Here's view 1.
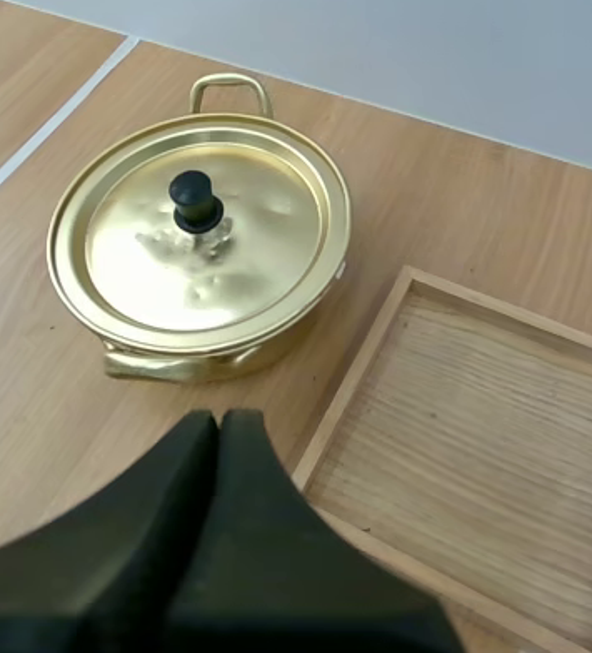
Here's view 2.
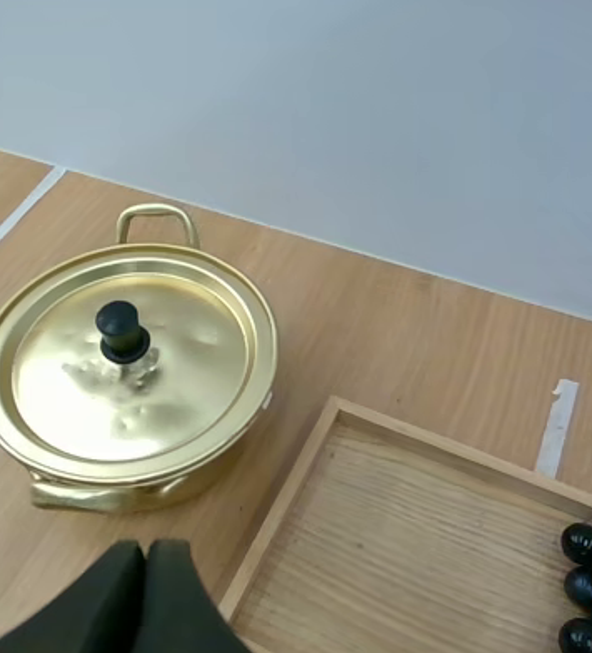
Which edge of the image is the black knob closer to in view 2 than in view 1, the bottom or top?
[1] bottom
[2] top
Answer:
[1] bottom
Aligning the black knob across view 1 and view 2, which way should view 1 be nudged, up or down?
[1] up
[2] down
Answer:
[2] down
